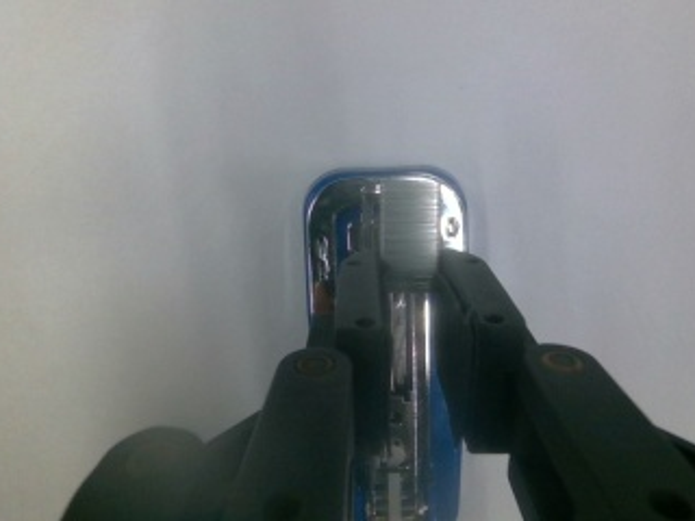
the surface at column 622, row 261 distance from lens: 6.7in
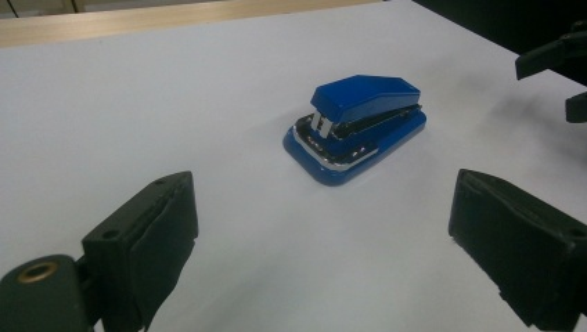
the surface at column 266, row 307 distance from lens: 5.8in
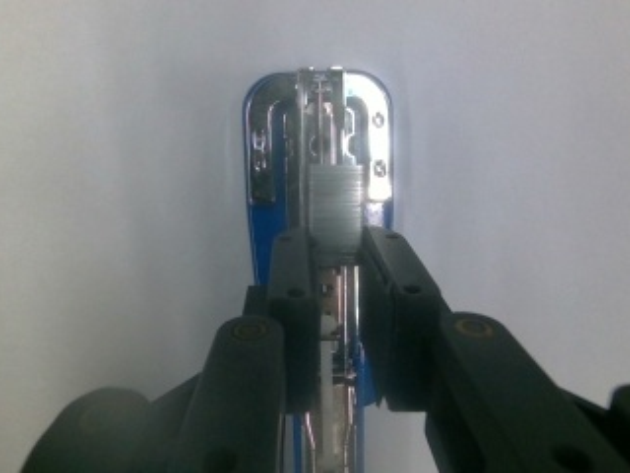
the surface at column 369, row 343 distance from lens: 3.6in
